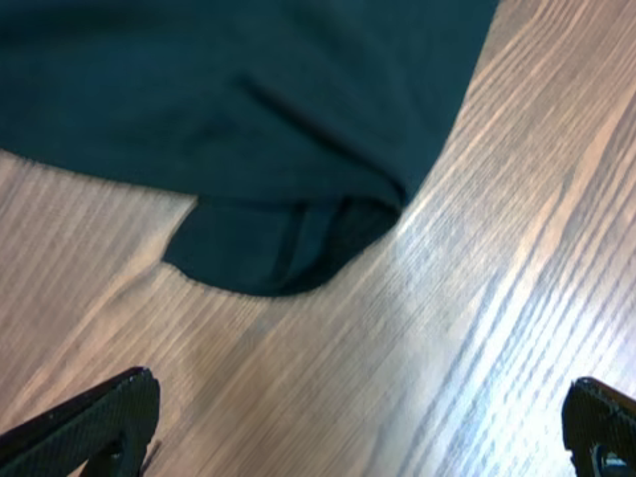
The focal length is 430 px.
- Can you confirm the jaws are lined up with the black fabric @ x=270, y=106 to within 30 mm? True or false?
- False
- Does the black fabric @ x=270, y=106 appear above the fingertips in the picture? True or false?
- True.
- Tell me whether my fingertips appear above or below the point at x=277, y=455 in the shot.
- In the shot, the fingertips are above the point at x=277, y=455.
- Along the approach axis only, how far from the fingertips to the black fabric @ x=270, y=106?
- Around 0.165 m forward.
